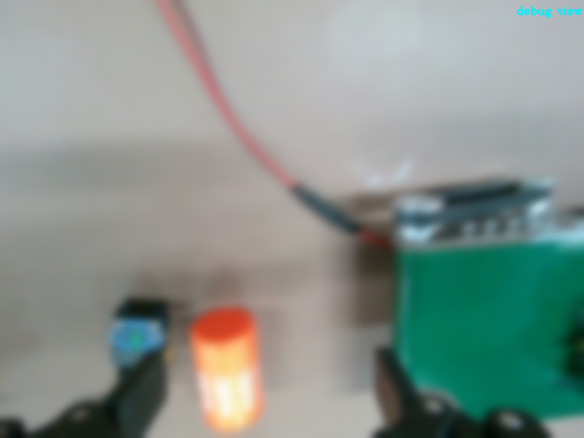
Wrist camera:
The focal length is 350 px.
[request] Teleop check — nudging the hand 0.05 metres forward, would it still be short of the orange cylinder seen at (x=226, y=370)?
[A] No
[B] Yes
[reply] [B]
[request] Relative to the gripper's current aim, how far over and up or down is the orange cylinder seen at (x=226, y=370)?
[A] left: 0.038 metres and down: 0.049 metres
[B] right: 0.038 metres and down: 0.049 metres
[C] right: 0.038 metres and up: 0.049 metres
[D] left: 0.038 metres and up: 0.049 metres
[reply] [A]
